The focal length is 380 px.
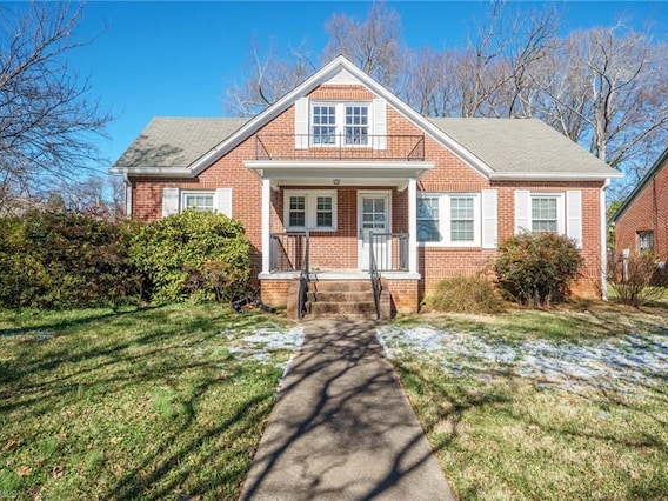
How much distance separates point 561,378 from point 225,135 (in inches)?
478

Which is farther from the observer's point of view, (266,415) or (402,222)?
(402,222)

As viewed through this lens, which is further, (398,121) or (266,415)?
(398,121)

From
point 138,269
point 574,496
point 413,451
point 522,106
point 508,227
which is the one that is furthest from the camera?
point 522,106

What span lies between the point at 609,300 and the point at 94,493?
1256 cm

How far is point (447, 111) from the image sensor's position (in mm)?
26597

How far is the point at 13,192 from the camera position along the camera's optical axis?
41.8 feet

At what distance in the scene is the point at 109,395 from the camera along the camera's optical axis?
3888mm

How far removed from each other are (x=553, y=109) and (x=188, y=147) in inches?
980

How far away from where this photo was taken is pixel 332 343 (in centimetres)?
612

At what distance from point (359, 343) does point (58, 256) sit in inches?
269

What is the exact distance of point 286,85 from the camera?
25.6 m

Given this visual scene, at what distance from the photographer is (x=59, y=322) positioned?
701 cm

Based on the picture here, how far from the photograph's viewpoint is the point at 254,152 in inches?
437

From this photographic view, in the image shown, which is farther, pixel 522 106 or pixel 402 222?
pixel 522 106

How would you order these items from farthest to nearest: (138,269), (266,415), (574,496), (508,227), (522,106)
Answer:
(522,106) → (508,227) → (138,269) → (266,415) → (574,496)

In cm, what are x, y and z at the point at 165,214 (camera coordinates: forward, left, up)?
(1092, 480, 102)

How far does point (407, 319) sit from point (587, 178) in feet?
24.2

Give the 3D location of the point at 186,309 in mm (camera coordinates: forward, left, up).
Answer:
(8249, 3172, -1278)

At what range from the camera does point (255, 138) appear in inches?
438

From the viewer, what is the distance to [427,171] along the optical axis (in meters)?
10.3

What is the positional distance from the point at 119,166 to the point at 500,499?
11678 millimetres

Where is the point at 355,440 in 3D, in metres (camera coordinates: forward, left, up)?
(3.15, -0.18, -1.58)
